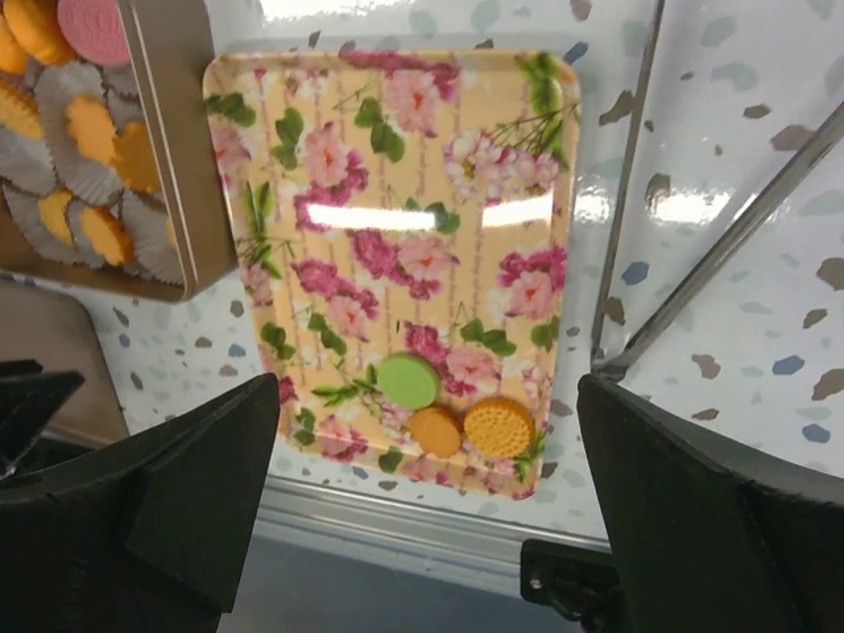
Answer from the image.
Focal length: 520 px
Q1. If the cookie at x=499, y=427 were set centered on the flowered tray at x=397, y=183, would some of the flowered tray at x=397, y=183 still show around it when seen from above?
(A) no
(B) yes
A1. (B) yes

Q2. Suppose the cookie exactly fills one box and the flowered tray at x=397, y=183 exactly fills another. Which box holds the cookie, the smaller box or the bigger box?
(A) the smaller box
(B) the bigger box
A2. (A) the smaller box

